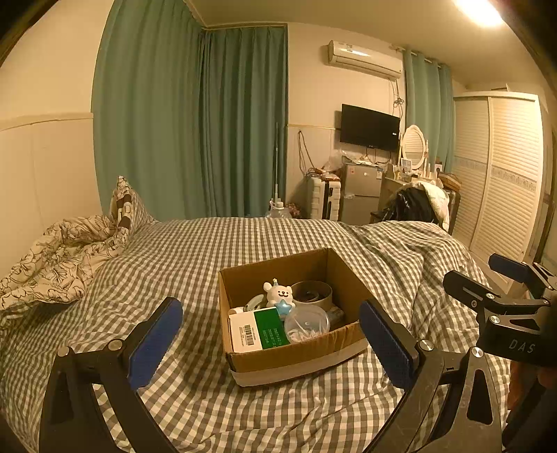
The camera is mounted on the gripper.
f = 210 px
> camera to the gingham-covered bed at (x=195, y=257) distance pls
I'd say 56.6 cm.
> i need the depth for the open cardboard box
The open cardboard box sits about 23.7 cm away.
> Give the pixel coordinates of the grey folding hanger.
I can't tell, because I don't see any grey folding hanger.
> Estimate the true distance between point (x=340, y=121) and point (x=415, y=158).
Somewhere around 101.3 cm.
> Estimate the camera's range to the green-and-white carton.
Around 28.1 cm.
> Say which is more distant from the camera: point (x=229, y=263) or point (x=175, y=76).
Point (x=175, y=76) is the farther one.
> Is there a white plush bear in view?
Yes
